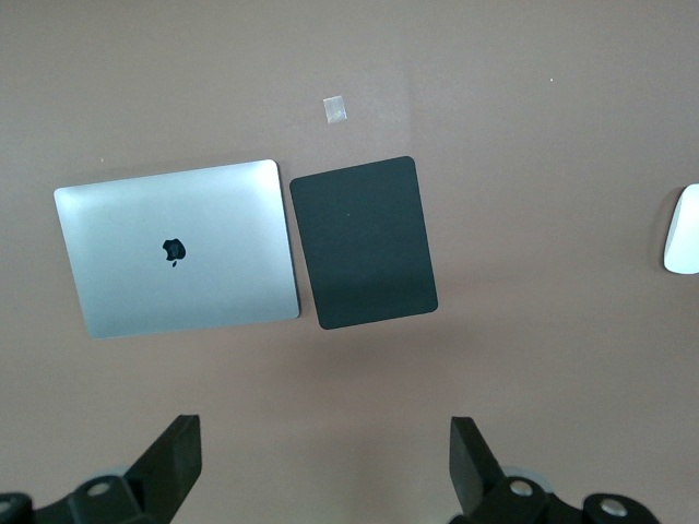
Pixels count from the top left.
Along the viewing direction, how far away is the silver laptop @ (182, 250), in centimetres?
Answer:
55.9 centimetres
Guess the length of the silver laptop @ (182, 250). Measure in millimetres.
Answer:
303 millimetres
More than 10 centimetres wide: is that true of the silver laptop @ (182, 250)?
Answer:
yes
